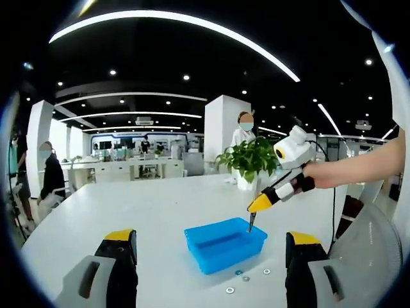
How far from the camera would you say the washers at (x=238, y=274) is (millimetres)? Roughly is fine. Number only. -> 213
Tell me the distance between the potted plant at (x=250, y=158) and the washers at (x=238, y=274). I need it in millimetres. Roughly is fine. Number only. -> 584
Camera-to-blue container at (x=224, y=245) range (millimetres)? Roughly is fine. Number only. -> 314
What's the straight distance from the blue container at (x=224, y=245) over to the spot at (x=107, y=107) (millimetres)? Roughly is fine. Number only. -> 5048
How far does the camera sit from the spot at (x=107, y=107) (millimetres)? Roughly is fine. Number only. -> 3173
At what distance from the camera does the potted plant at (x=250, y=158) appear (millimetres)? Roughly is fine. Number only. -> 707
